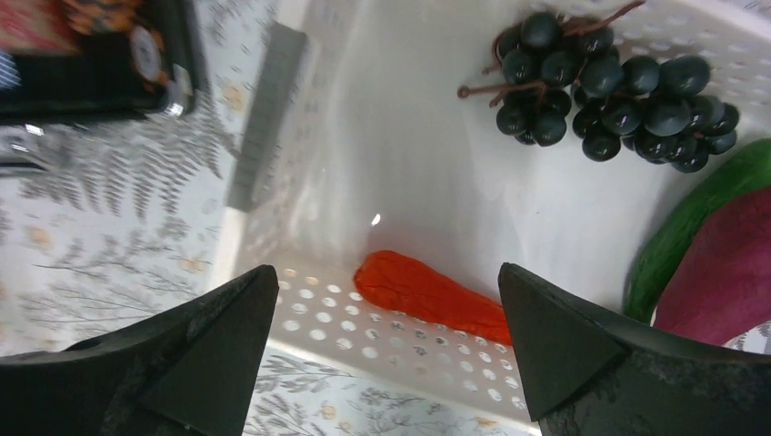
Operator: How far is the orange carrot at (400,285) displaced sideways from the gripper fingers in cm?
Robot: 0.8 to the right
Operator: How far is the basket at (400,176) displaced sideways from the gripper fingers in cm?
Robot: 0.8 to the right
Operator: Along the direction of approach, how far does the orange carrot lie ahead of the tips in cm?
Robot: 4.3
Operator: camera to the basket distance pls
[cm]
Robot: 24.9
